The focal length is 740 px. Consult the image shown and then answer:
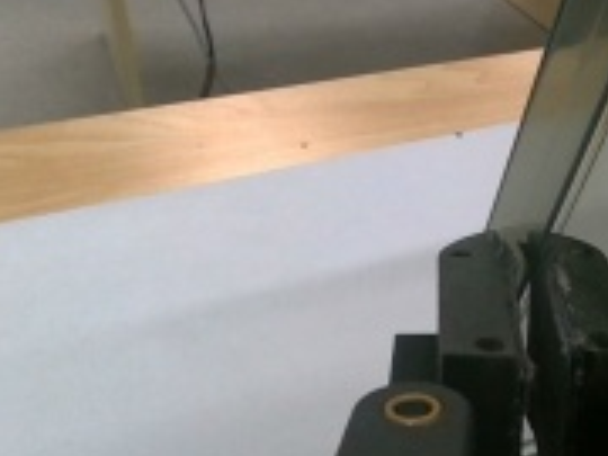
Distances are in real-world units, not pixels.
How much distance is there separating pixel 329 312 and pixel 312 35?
6.022 feet

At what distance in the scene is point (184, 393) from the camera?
217 millimetres

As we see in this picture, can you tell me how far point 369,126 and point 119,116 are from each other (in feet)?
0.394

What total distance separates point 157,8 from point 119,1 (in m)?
0.637

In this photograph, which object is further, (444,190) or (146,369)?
(444,190)

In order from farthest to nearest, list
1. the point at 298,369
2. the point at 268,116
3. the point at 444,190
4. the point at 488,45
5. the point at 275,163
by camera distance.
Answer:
the point at 488,45 > the point at 268,116 > the point at 275,163 > the point at 444,190 > the point at 298,369

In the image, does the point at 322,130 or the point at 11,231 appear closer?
the point at 11,231

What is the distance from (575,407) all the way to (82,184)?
0.957 ft

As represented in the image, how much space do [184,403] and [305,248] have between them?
0.076m

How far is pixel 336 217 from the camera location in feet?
0.920

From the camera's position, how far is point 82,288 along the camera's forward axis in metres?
0.254

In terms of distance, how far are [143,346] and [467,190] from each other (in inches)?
5.42

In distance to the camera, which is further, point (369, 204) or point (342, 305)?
point (369, 204)

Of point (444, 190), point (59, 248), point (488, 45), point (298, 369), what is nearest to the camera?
point (298, 369)

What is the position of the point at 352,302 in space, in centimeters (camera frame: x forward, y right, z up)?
(24.4, 1.7, -2.5)

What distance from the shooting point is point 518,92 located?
1.305 ft

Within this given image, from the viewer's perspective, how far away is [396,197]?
0.289 meters

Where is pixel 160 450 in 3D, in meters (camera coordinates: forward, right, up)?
(0.203, -0.038, -0.060)

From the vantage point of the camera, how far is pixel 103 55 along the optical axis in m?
1.949

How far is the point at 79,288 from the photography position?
0.254 metres

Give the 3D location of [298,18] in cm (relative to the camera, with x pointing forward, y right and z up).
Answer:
(207.3, -0.3, 56.5)

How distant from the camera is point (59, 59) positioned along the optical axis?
1.942 m

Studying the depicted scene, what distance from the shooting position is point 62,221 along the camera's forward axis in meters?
0.282
